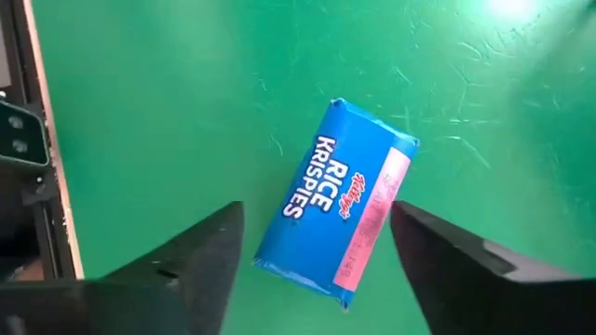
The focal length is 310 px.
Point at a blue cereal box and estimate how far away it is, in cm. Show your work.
Position in the image: (337, 213)
Edges: (300, 284), (379, 119)
Size in the image = √((379 - 300)² + (284 - 119)²) = 183 px
True size ≈ 6.7 cm
Depth = focal length · true size / size in the image = 310 · 6.7 / 183 = 11.3 cm
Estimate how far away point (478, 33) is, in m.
0.28
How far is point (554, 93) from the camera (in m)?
0.27
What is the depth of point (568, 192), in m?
0.25
